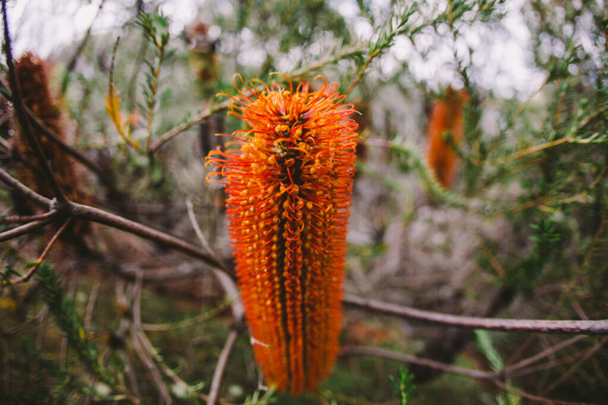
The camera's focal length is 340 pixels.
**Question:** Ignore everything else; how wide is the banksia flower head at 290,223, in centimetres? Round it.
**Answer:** About 6 centimetres.

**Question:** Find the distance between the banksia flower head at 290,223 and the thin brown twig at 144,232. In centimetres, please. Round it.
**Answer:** 9 centimetres

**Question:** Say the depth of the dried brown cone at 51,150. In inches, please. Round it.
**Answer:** That's 10 inches.

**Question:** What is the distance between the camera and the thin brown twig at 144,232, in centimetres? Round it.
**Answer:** 19 centimetres or so.

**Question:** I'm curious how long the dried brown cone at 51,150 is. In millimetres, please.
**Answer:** That's around 143 millimetres.

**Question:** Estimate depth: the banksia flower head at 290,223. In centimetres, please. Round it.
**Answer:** Its depth is about 18 centimetres.

